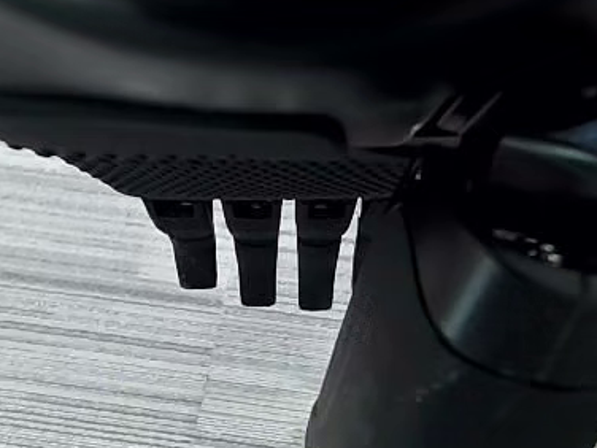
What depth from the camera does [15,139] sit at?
68 mm

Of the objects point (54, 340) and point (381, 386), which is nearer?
point (381, 386)

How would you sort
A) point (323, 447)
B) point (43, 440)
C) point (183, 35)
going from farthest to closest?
point (43, 440) → point (323, 447) → point (183, 35)

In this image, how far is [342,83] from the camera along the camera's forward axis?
5.8cm

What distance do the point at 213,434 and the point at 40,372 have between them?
0.22 meters

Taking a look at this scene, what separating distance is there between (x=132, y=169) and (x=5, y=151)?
83.2cm

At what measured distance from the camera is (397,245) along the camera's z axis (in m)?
0.07

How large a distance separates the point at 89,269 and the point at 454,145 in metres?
0.66

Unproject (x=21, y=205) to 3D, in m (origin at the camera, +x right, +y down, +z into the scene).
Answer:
(-0.403, -0.025, 0.710)

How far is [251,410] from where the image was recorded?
1.721ft

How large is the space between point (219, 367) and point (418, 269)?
21.00 inches

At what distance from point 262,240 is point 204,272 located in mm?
27

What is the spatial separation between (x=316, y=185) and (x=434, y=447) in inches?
1.74

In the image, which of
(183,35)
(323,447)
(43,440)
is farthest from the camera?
(43,440)

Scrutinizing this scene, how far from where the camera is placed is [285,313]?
60.5 centimetres

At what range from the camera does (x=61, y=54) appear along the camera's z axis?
56mm

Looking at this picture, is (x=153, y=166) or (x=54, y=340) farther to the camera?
(x=54, y=340)

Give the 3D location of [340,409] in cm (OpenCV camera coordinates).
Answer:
(0.7, 2.9, 7.3)

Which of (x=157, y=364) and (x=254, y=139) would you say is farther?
(x=157, y=364)

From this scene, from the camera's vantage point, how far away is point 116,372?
1.802ft

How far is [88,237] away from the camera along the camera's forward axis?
678 millimetres

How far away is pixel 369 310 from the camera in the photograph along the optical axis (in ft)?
0.22

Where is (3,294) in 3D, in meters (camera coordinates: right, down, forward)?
(-0.379, 0.092, 0.614)
